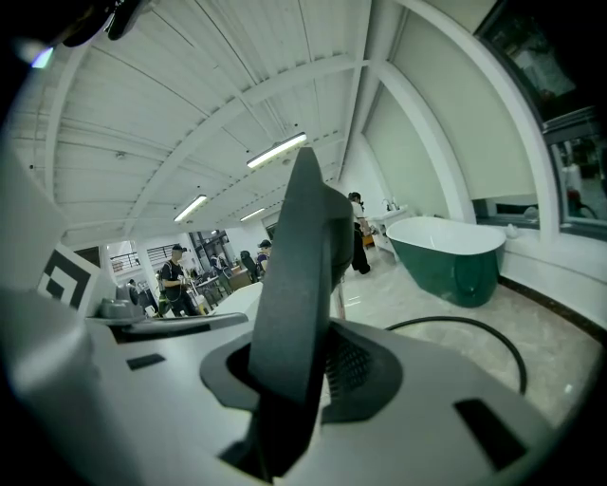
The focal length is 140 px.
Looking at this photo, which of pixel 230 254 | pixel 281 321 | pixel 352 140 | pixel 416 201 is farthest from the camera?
pixel 230 254

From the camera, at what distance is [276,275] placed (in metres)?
0.066

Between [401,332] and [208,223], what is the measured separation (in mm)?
5526

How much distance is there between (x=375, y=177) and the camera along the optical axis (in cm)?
268.6

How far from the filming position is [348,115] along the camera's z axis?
81.88 inches

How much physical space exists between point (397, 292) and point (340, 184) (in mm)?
4610

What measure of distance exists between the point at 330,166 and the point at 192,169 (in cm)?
406.1

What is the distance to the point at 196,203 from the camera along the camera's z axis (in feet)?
8.866

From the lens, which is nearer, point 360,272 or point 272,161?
point 360,272

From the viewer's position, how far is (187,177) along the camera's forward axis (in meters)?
2.148

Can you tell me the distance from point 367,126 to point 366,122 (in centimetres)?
7.9

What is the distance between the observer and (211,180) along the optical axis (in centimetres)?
267.9

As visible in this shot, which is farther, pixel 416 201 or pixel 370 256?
pixel 370 256

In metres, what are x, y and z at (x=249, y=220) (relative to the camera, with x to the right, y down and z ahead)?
(-1.987, -0.878, 4.969)

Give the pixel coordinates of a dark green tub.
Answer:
[453,262]

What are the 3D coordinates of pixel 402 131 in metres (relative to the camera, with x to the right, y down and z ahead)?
(1.362, -1.576, 1.440)

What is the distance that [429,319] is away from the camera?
85.2 centimetres

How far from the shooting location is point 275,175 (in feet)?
12.421

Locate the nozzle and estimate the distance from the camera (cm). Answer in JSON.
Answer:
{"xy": [302, 276], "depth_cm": 6.4}
